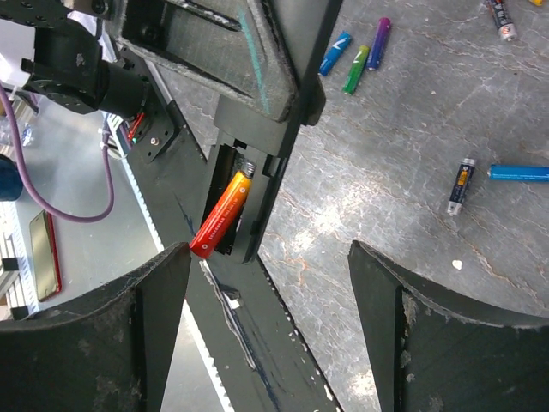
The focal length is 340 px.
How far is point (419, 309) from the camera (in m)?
0.080
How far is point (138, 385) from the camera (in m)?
0.092
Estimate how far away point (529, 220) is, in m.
0.227
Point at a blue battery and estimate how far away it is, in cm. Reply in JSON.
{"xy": [334, 53], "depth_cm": 31.0}
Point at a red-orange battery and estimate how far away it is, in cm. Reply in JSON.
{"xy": [232, 202], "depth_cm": 14.7}
